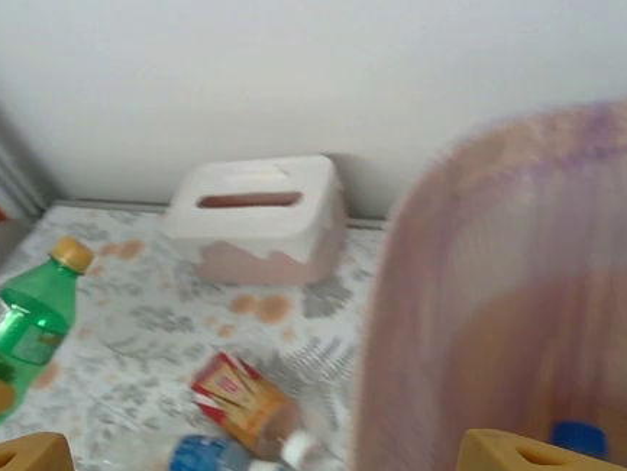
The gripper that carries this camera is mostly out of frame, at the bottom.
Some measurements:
To be in line with the blue cap, the fingertips should slide nineteen centimetres to the right.
Given the beige bin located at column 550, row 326 and the green Sprite bottle, the closer one to the gripper is the beige bin.
The along-axis distance from the fingertips to the blue cap works out to eighteen centimetres.
